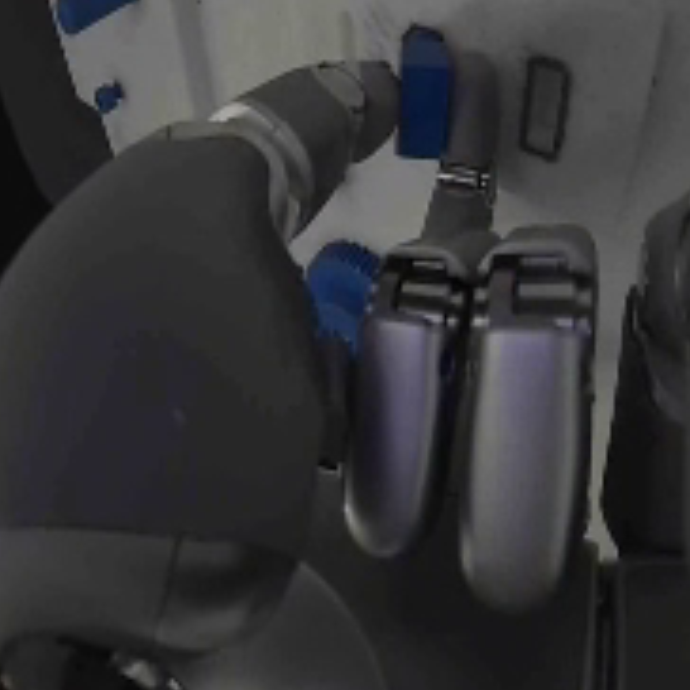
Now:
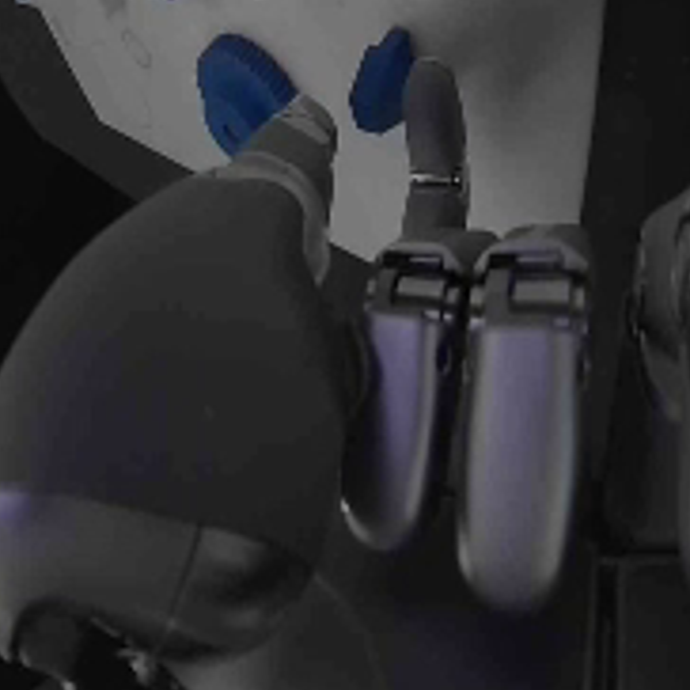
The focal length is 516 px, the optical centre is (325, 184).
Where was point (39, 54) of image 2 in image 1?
[81, 143]
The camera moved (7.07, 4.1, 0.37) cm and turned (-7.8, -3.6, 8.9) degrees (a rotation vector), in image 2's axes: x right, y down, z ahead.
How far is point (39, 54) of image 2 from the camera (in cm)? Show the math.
Same point in image 1: (81, 143)
Lens distortion: too large to triangulate
Estimated depth ≈ 43.9 cm
